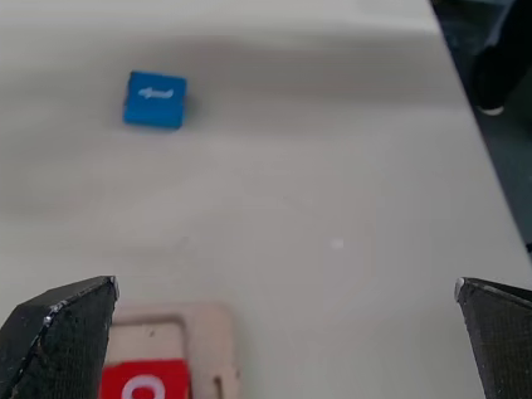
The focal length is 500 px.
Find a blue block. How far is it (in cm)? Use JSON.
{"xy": [155, 102], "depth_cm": 24.6}
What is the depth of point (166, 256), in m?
0.203
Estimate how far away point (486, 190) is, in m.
0.256
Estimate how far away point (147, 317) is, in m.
0.186
